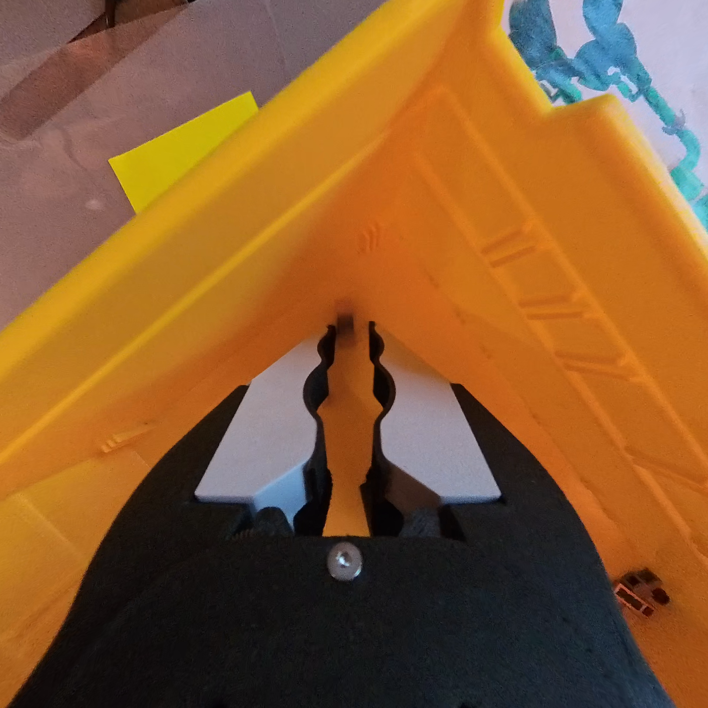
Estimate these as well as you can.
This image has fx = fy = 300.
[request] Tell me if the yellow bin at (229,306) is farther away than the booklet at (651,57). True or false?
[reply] False.
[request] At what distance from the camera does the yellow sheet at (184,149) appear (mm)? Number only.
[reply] 147
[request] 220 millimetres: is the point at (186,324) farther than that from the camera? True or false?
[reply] False.
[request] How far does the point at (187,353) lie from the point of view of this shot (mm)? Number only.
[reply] 112
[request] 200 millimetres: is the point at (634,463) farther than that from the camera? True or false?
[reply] False.
